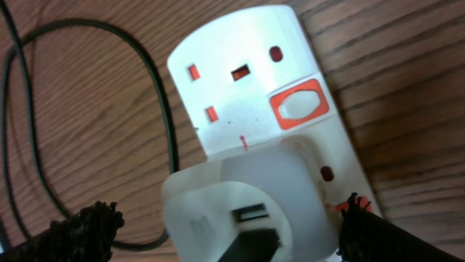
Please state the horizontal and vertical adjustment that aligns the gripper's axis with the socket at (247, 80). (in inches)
It's 0.3in to the right and 1.9in up.
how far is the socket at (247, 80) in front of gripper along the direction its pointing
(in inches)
Estimated 1.3in.
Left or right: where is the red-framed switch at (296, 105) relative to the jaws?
From what I can see, right.
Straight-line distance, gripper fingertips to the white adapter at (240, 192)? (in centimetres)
Around 2.1cm, I'd say.
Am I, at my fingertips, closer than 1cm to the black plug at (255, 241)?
No.
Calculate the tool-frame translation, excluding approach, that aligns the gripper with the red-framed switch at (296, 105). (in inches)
Go 1.1in to the right and 1.5in up.
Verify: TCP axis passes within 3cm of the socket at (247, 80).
No.
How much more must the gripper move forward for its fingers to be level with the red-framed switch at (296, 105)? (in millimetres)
23mm along the approach axis.
